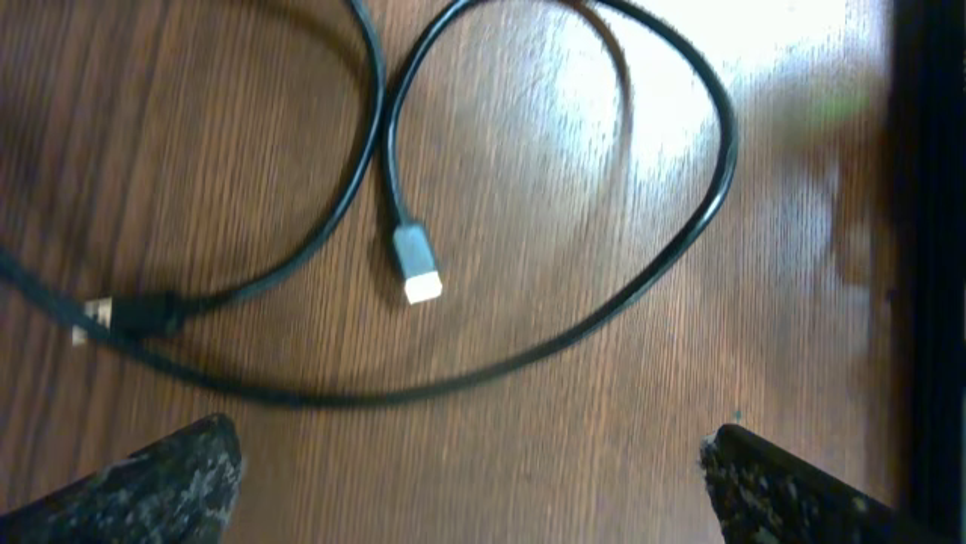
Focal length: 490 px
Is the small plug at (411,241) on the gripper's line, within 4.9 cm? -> Yes
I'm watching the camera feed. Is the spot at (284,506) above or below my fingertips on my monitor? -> Below
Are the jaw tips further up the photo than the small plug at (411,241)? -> No
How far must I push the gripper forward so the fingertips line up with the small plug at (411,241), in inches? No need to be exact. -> 4
